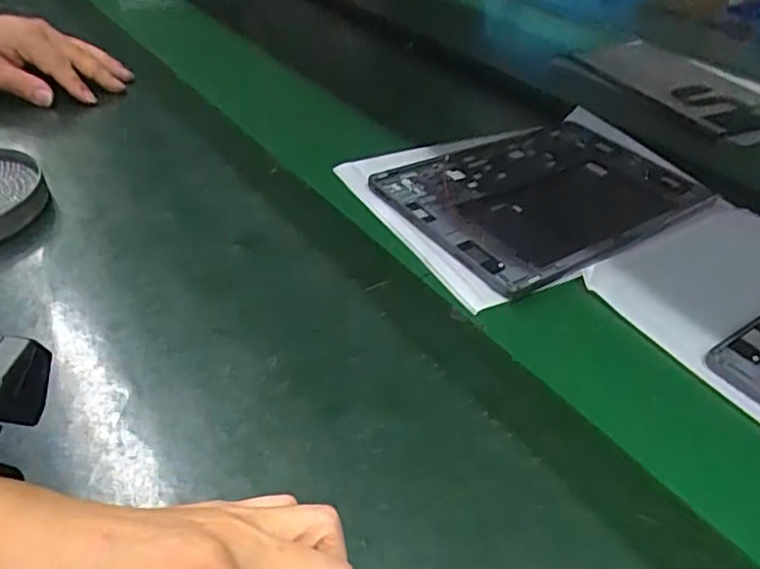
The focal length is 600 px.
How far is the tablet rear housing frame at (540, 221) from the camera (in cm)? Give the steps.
Edge pixels: (368, 178), (712, 197)
True span ≈ 28.2 cm
Span in the image = √((712 − 368)² + (197 − 178)²) = 345 px
Distance from the camera = focal length × true span / span in the image = 600 × 28.2 / 345 = 49.0 cm
